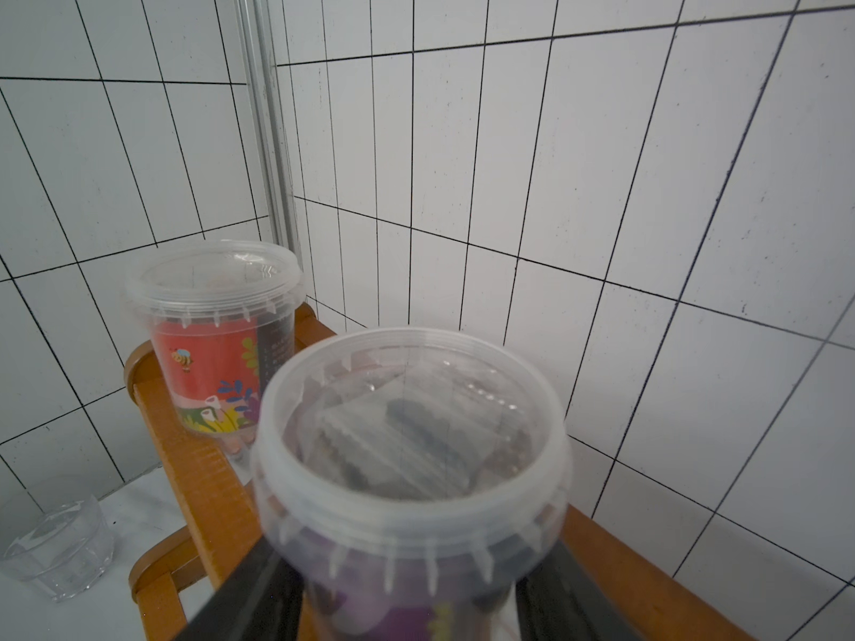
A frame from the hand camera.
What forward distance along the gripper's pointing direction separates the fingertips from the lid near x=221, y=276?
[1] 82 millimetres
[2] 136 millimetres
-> 1
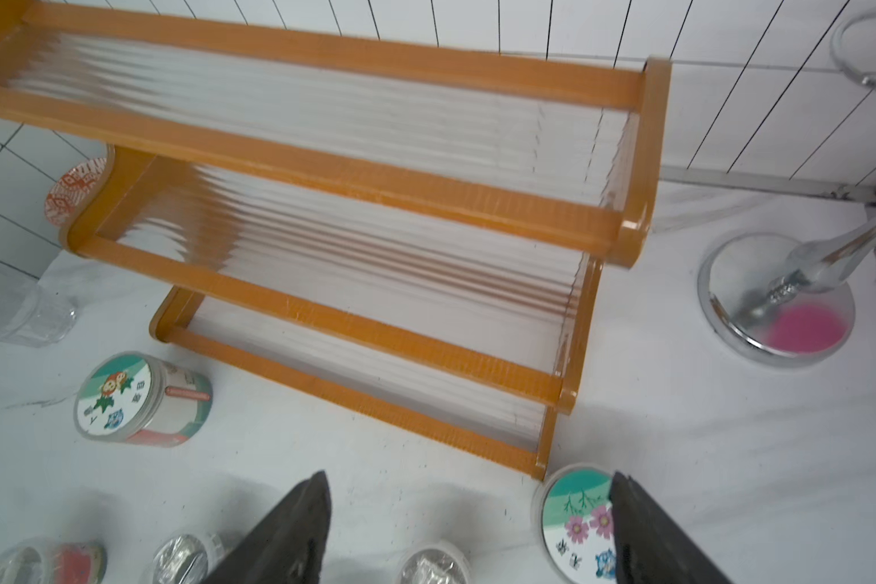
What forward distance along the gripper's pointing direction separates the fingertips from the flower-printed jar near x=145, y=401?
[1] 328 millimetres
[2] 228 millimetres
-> 2
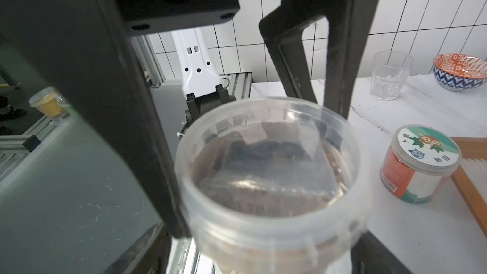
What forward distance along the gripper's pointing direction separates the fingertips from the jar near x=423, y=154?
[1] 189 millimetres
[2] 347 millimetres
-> 1
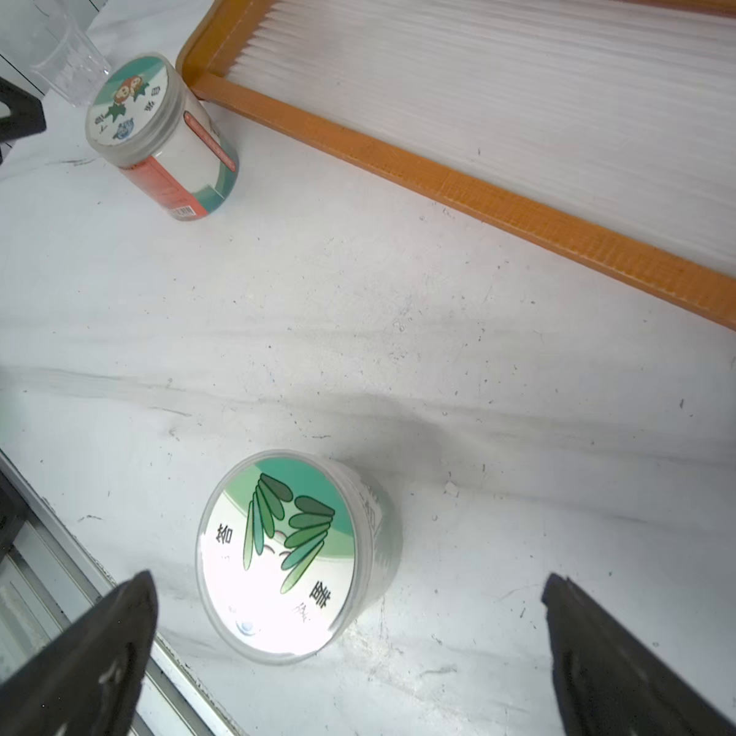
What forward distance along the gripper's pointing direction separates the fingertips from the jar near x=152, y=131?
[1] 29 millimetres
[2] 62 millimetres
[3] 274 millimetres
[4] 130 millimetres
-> 3
